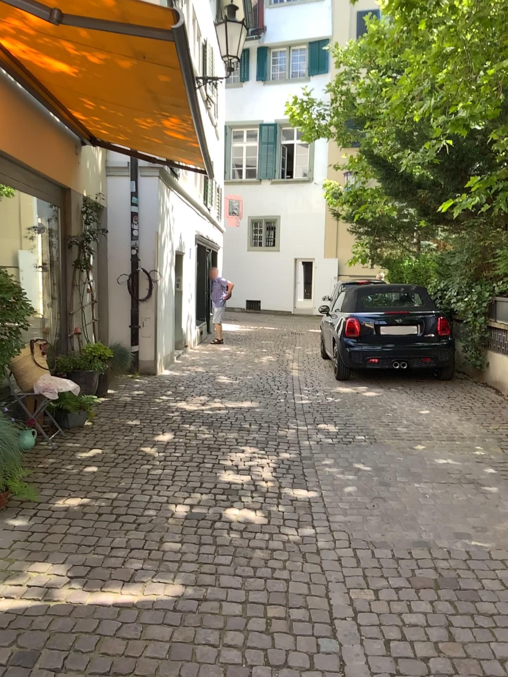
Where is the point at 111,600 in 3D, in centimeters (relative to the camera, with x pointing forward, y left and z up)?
(248, 63, -116)

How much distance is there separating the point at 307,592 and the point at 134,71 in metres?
3.30

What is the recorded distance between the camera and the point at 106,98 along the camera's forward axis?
4.54 m

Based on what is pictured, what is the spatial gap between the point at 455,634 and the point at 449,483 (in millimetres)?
1755

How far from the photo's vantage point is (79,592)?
2.53 meters

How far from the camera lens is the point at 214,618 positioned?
7.85 feet

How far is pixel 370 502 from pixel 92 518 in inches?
68.6

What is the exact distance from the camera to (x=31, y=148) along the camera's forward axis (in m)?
4.90

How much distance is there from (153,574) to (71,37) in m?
3.03

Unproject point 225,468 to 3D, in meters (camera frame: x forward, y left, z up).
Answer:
(4.25, 0.23, -0.99)

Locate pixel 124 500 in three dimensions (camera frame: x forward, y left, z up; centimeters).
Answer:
(358, 83, -104)

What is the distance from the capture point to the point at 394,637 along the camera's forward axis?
2322 millimetres

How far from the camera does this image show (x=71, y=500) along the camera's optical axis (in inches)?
139

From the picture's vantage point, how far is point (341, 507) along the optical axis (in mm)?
3602

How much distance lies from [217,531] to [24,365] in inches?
79.2

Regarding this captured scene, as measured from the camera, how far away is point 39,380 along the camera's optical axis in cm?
438

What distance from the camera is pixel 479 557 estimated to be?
2.94 metres
